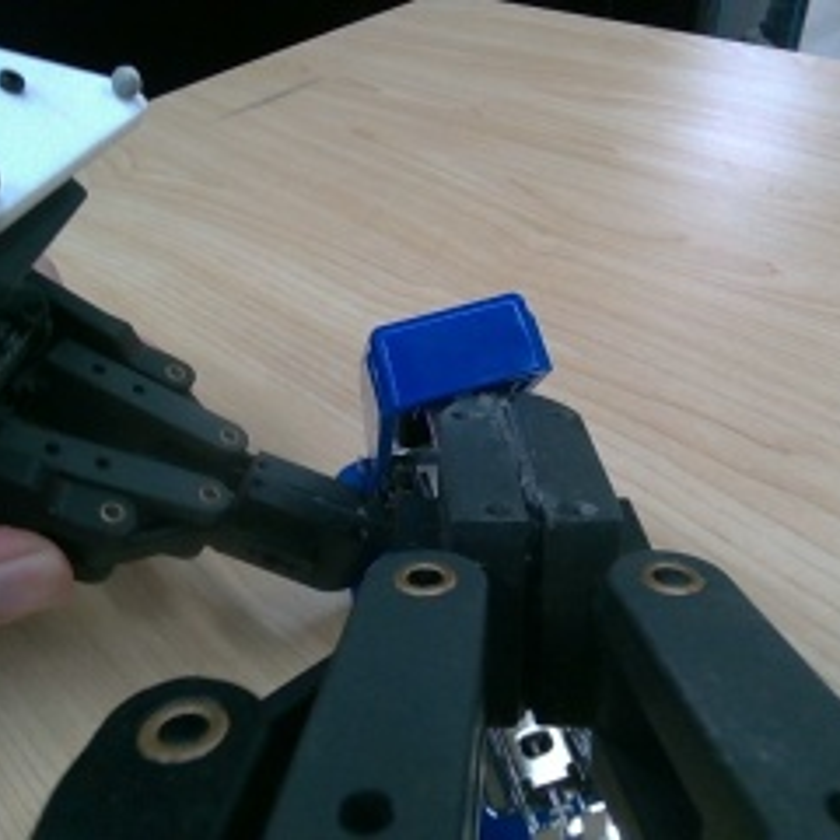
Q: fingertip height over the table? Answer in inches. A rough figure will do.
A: Around 4 inches
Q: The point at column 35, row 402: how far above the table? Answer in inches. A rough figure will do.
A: Around 3 inches
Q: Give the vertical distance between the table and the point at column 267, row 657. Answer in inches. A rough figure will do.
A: Around 0 inches
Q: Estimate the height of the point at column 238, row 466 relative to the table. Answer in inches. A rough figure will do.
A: Around 2 inches
